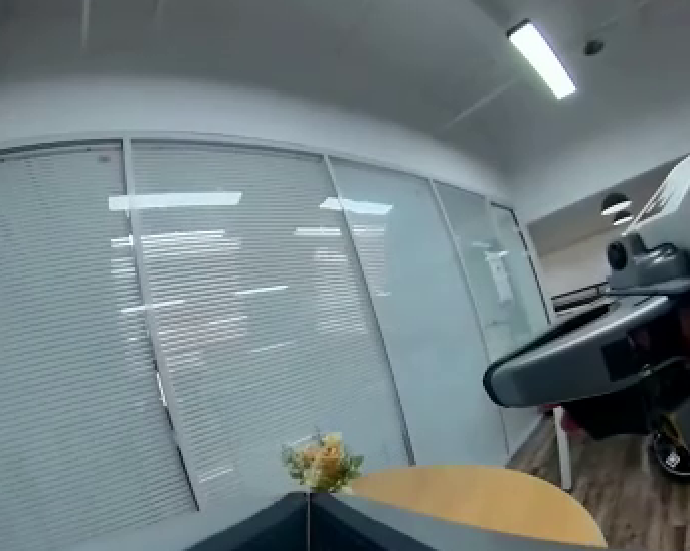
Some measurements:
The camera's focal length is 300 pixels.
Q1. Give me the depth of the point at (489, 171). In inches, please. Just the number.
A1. 144.0

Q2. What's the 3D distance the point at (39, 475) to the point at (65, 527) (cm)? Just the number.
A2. 19.6

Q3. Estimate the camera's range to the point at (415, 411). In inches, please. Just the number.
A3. 61.5

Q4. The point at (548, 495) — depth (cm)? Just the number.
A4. 56.3

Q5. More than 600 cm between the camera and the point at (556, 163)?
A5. No

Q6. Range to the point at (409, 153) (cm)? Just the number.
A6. 251.3

